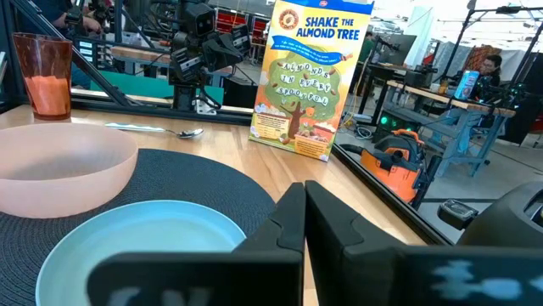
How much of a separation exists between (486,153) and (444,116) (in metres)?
0.705

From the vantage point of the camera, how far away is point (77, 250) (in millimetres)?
272

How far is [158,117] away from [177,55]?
0.192m

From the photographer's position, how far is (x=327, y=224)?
7.2cm

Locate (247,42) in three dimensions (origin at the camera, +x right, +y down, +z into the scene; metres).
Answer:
(-0.049, -0.236, 0.604)

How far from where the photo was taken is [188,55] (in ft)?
1.865

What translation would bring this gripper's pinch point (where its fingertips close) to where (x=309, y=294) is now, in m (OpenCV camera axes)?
(0.030, 0.130, 0.175)

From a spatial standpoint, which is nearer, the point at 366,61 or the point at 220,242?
the point at 220,242

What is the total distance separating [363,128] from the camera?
168.08 inches

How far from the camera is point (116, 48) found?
1882 mm

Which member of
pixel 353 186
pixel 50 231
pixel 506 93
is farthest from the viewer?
pixel 506 93

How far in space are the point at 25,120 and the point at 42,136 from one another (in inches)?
10.21

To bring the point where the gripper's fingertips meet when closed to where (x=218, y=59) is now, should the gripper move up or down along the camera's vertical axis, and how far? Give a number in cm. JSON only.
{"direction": "up", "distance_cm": 19.7}

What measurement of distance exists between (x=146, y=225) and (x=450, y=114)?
12.132ft

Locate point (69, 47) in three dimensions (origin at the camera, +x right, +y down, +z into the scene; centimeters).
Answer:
(-40.2, -20.6, 55.0)

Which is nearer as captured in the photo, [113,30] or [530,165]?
[113,30]

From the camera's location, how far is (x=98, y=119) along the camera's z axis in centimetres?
61.9

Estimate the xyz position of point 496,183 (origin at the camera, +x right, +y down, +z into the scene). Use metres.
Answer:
(2.707, 0.395, 3.274)

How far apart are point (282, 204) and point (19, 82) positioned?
30.52 inches

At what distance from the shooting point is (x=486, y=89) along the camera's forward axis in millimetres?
3073

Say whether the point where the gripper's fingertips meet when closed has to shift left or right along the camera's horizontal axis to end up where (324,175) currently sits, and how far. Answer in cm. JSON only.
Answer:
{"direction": "right", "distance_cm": 9.9}

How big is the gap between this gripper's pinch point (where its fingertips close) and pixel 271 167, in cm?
44.1

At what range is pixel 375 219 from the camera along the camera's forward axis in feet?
1.441

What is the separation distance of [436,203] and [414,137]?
31.32 inches

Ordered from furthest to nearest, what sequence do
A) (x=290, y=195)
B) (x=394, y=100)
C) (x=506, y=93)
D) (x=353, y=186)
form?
(x=394, y=100) → (x=506, y=93) → (x=353, y=186) → (x=290, y=195)

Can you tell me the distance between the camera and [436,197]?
8.519 feet

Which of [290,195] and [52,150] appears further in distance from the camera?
[52,150]
